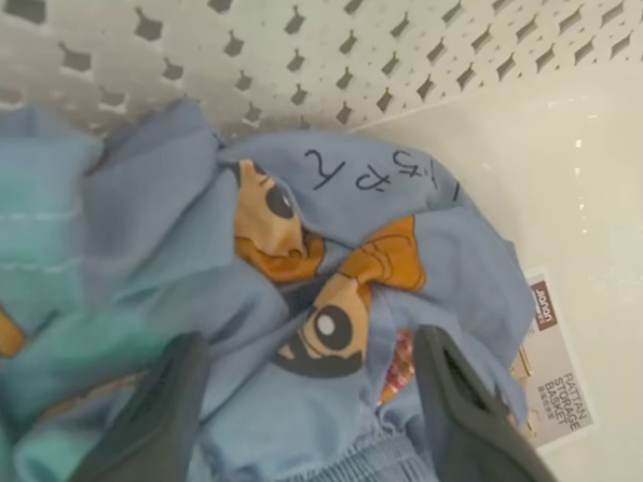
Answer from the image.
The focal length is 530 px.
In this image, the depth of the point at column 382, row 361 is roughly 12.1 cm.
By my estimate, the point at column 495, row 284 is 14.2 cm from the camera.
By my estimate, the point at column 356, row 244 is 13.2 cm from the camera.
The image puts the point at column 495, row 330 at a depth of 14.2 cm.
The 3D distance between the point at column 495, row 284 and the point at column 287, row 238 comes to 5.8 cm.
